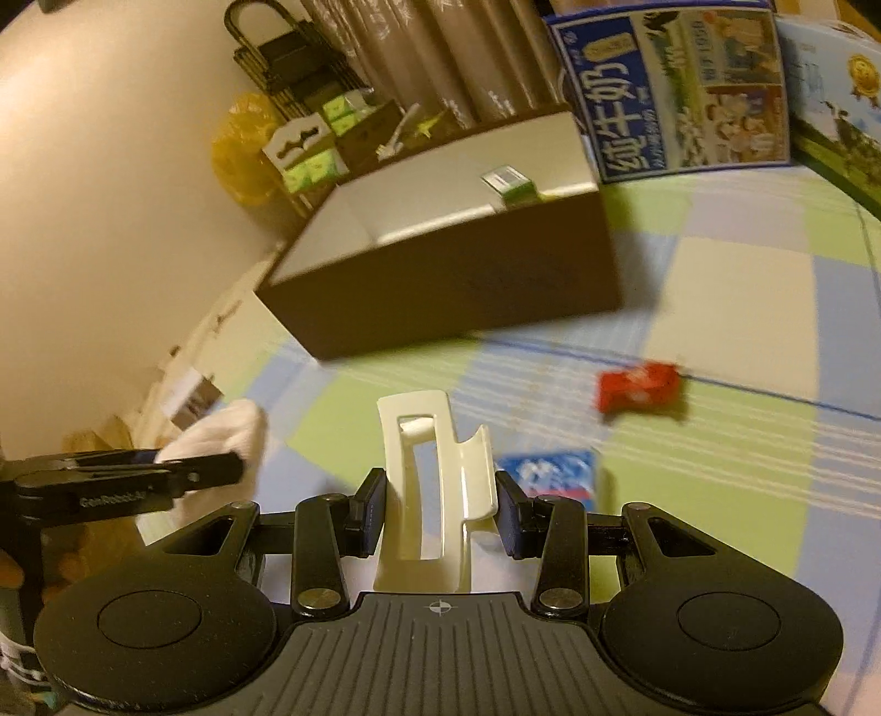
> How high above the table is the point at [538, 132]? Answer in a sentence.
Relative to the table, the height of the point at [538, 132] is 9.2 cm.
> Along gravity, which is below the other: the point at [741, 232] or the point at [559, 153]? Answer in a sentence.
The one that's lower is the point at [741, 232].
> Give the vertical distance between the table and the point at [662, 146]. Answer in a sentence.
Measured up from the table, the point at [662, 146] is at 4.6 cm.
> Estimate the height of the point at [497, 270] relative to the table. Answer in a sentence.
The point at [497, 270] is 6.8 cm above the table.
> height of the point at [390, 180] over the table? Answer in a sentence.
Relative to the table, the height of the point at [390, 180] is 9.0 cm.
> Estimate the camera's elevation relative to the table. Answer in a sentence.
The lens's height over the table is 25.5 cm.
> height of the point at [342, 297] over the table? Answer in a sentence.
Relative to the table, the height of the point at [342, 297] is 8.0 cm.
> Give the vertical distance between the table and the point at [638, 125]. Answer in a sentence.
Measured up from the table, the point at [638, 125] is at 7.8 cm.
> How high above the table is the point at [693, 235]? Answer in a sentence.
Relative to the table, the height of the point at [693, 235] is 0.0 cm.
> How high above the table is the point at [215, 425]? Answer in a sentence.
Measured up from the table, the point at [215, 425] is at 13.9 cm.
